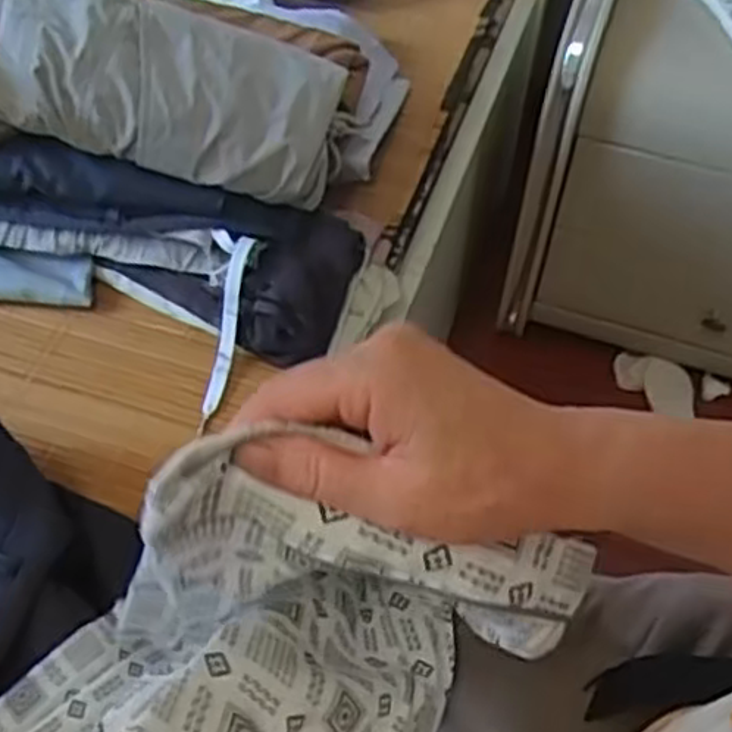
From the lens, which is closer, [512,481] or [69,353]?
[512,481]

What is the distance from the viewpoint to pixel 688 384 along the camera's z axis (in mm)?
1228

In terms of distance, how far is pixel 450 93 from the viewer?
96.2 cm

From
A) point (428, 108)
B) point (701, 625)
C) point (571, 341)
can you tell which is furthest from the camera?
point (571, 341)

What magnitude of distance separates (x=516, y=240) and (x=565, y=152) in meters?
0.237

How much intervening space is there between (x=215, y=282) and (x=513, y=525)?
1.643 feet

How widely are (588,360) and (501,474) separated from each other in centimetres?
102.8

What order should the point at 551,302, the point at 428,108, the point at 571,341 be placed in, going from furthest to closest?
the point at 571,341 > the point at 551,302 > the point at 428,108

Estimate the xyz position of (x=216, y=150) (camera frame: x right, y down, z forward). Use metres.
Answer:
(-0.113, -0.162, 0.743)

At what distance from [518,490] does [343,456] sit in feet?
0.196

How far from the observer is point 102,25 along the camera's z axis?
73.9 cm

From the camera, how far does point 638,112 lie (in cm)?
94.8

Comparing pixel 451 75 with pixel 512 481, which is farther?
pixel 451 75

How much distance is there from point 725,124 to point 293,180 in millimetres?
437

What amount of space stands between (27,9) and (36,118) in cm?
9.5

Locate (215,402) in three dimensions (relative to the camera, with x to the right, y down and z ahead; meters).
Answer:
(-0.115, 0.028, 0.743)

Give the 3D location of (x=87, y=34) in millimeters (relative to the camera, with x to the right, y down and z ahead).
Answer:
(-204, -243, 724)

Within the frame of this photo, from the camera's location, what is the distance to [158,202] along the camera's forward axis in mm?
763

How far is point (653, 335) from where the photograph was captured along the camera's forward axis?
3.889 ft

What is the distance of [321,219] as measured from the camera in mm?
793

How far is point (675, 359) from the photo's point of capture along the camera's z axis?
48.00 inches

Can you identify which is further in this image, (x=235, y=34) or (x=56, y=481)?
(x=235, y=34)

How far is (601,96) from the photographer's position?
3.129 feet
